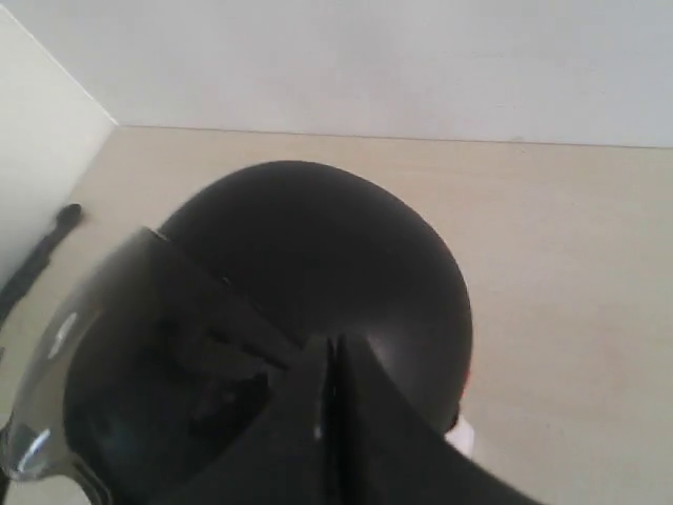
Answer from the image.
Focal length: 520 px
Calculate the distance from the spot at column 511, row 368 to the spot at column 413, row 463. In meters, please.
0.521 meters

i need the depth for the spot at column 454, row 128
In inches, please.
28.4 inches

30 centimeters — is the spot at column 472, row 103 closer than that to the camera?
Nope

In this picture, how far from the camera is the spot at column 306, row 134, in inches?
33.9 inches

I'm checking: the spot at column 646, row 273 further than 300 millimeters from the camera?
Yep

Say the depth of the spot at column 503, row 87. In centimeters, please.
62.6 centimeters

